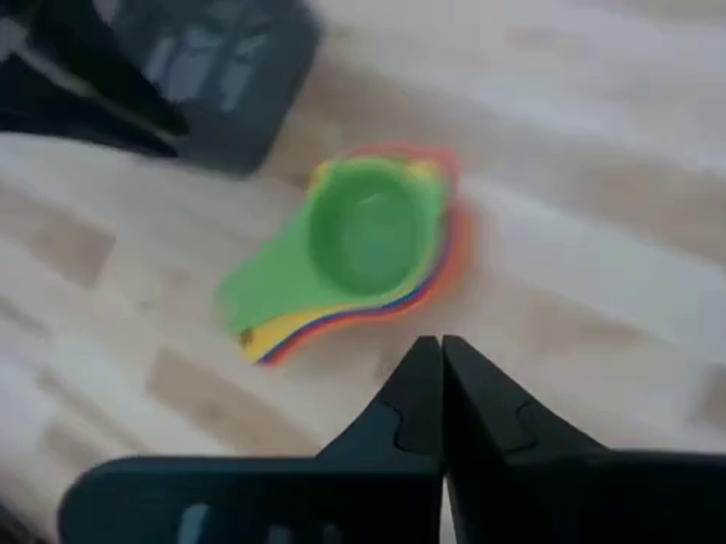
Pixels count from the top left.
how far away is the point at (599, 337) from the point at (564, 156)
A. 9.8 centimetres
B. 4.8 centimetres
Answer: A
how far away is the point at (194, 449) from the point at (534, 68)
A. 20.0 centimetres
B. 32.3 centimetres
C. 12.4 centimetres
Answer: B
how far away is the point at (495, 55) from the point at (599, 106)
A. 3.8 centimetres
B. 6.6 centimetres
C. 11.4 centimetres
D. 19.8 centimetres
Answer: B
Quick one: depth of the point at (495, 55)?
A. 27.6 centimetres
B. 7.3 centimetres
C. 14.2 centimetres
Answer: A
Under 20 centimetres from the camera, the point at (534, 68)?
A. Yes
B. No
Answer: B
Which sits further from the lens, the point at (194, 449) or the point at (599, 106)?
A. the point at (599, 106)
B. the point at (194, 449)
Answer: B
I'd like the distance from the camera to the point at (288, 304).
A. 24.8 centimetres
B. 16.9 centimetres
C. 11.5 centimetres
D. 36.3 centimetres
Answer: A
